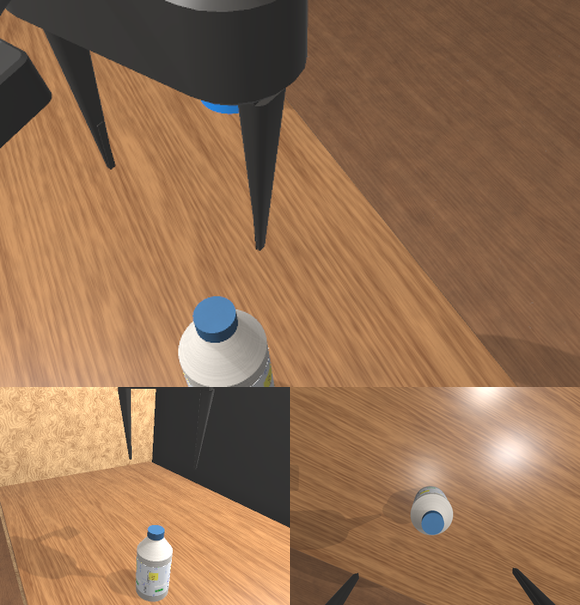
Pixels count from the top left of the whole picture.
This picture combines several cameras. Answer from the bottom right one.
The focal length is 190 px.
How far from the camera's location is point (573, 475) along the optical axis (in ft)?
1.289

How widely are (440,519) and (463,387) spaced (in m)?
0.260

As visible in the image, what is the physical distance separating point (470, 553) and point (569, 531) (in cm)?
22.2

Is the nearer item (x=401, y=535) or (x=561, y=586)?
(x=401, y=535)

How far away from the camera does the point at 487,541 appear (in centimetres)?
41.0

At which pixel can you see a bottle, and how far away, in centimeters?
(431, 511), 25.3 centimeters

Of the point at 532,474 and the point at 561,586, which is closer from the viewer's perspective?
the point at 532,474

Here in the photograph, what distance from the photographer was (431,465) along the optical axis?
37.6cm

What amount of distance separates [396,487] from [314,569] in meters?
1.139

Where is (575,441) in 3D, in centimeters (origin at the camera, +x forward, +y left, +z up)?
(38.1, -28.5, 11.0)

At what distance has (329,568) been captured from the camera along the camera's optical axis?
1.176 meters

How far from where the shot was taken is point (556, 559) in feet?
1.394

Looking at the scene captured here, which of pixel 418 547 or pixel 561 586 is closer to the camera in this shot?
pixel 418 547

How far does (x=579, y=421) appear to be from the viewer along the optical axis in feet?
1.229

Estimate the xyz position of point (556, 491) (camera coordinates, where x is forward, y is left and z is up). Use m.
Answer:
(0.398, -0.256, 0.008)

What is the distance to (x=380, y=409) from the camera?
1.163 feet

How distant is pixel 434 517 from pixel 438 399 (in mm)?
236

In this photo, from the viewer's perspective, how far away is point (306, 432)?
35.5 cm
